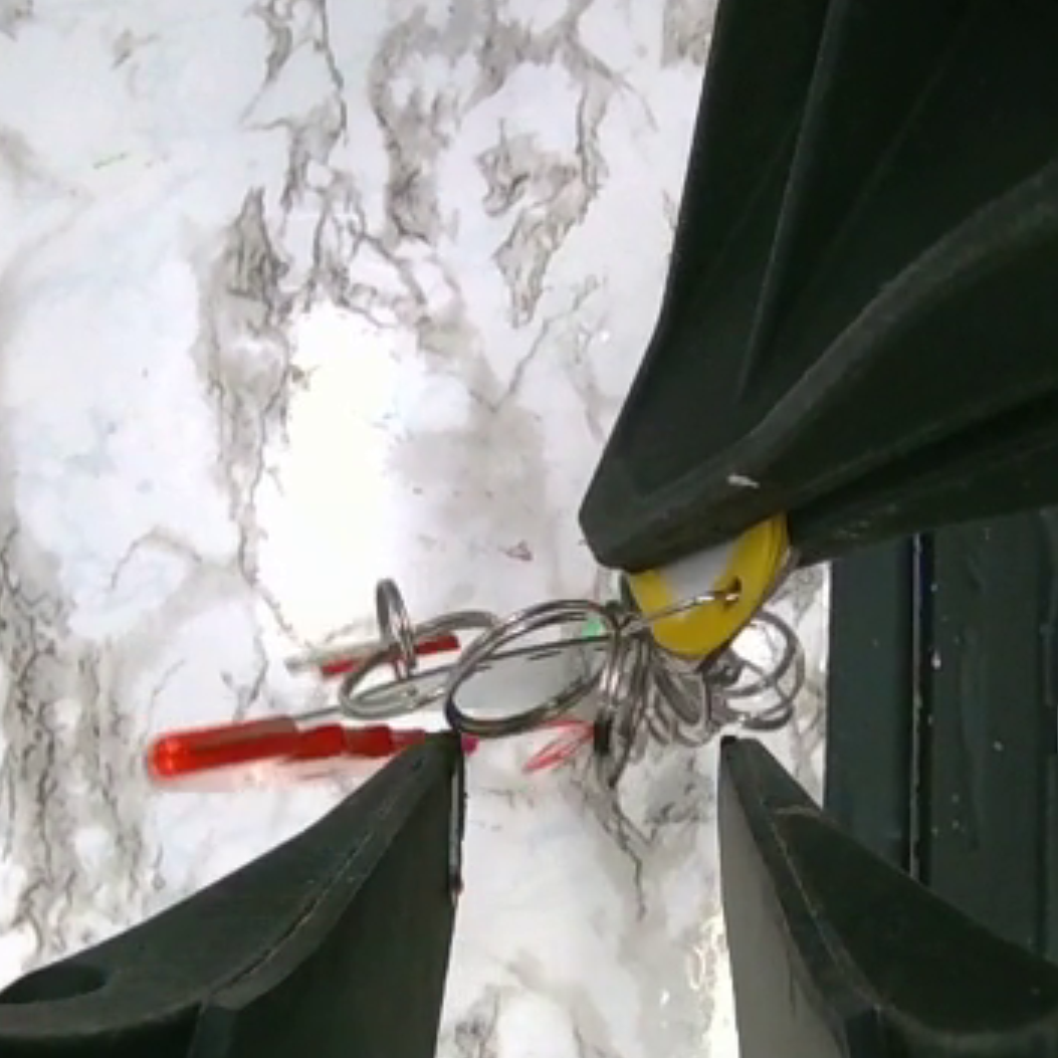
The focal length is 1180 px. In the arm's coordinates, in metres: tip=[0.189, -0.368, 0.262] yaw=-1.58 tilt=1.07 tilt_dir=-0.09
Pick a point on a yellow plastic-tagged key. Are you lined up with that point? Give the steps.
Yellow plastic-tagged key: pixel (739, 571)
Where the gripper would land if lowered straight down: (514, 810)
Error right in the image ≈ 0.013 m
Error up in the image ≈ 0.018 m
Image right, in the arm's axes = (cos(yaw), sin(yaw)) = (cos(-1.58), sin(-1.58)) = (-0.009, -1.000)
Image up, in the arm's axes = (-sin(yaw), cos(yaw)) = (1.000, -0.009)
Move = error right * image right + error up * image up = 0.013 * (-0.009, -1.000) + 0.018 * (1.000, -0.009) = (0.018, -0.013) m
Goal = tip + move = (0.189, -0.368) + (0.018, -0.013) = (0.207, -0.381) m
Length of the move = sqrt(0.018^2 + (-0.013)^2) = 0.022 m
Lined up (within 0.02 m)? 0.022 >= 0.02, so no
